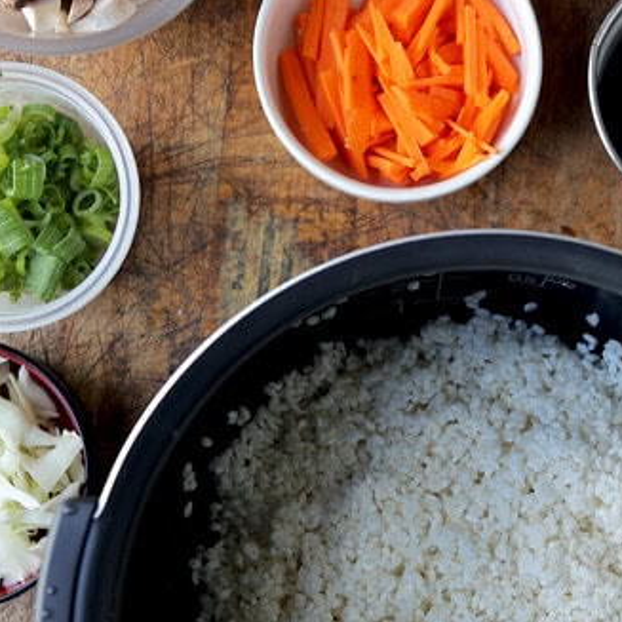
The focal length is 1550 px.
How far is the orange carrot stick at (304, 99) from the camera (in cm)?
51.5
